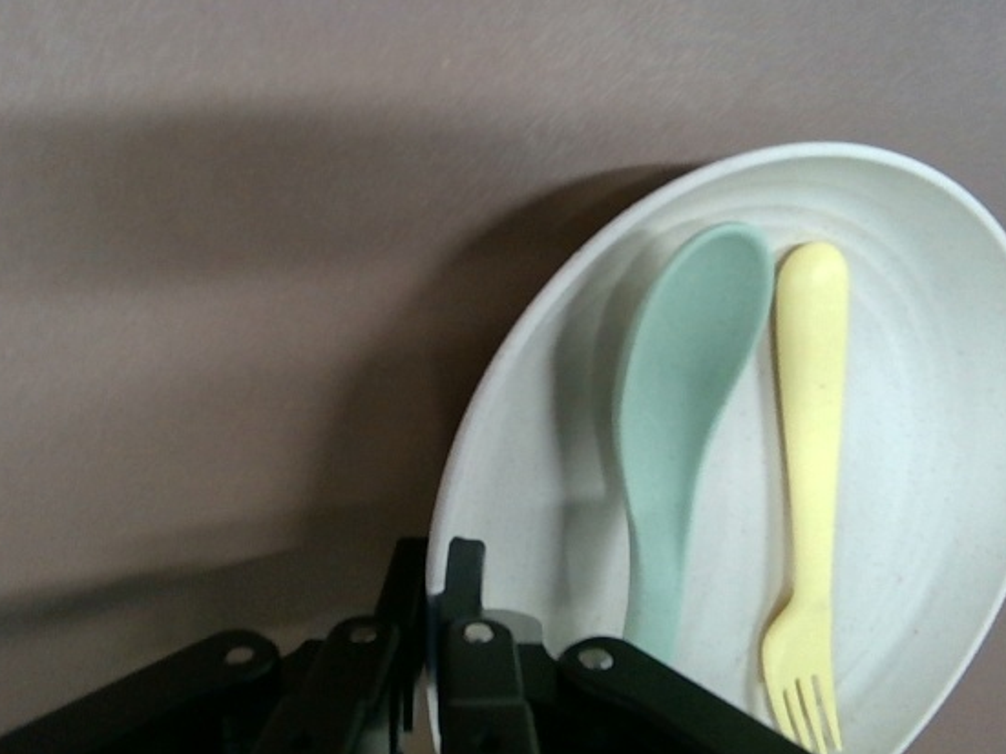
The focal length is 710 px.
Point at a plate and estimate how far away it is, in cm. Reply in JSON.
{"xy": [948, 395], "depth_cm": 20.5}
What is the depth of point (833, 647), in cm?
21.6
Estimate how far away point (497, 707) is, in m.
0.095
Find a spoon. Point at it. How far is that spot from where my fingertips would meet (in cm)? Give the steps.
Where the fingertips would meet: at (437, 607), depth ~ 16.4 cm
Spoon: at (702, 314), depth ~ 16.3 cm
Forward = object depth - fingertip depth = 16.3 - 16.4 = -0.1 cm
Right of the fingertips ~ 6.1 cm
Down from the fingertips ~ -6.8 cm
Distance = sqrt(forward**2 + right**2 + down**2) = sqrt((-0.1)**2 + 6.1**2 + (-6.8)**2) = 9.1 cm
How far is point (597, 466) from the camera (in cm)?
17.4
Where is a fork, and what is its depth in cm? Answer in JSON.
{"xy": [811, 322], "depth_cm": 17.9}
